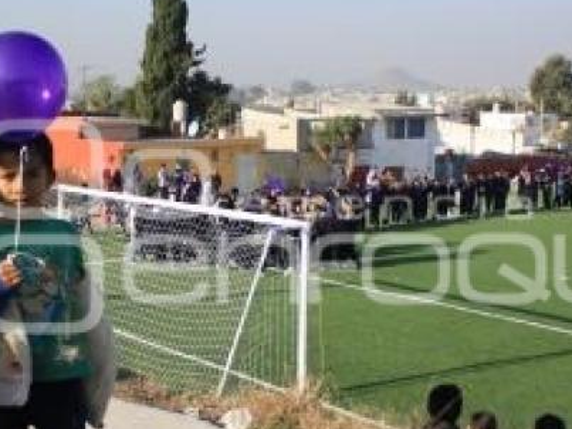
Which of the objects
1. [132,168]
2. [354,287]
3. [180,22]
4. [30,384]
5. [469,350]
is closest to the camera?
[30,384]

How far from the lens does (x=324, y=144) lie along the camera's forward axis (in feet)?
148

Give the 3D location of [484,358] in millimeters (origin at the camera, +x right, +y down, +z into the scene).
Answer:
(2475, 1796, 11874)

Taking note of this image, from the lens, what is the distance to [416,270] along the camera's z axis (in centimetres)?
1891

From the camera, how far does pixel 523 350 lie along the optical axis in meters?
12.4

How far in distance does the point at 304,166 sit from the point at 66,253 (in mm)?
35434

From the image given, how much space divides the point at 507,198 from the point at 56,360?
99.2 feet

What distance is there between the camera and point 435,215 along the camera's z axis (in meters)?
29.2

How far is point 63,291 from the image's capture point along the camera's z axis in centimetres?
331

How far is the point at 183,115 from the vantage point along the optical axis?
4518 centimetres

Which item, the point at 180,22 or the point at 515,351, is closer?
the point at 515,351

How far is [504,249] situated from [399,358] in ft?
36.6

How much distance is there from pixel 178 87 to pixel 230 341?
46841 millimetres

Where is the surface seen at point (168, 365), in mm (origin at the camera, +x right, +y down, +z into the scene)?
(-1211, 1552, 9743)

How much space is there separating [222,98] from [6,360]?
56.8 meters

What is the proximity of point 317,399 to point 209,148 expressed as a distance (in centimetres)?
2787

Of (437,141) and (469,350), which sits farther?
(437,141)

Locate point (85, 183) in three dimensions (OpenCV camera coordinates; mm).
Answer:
(-6002, -914, 28468)

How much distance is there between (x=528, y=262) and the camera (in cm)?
2026

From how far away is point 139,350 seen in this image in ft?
34.2

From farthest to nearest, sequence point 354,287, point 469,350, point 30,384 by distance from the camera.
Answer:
point 354,287, point 469,350, point 30,384

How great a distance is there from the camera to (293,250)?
11.2 meters

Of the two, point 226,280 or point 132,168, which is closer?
point 226,280
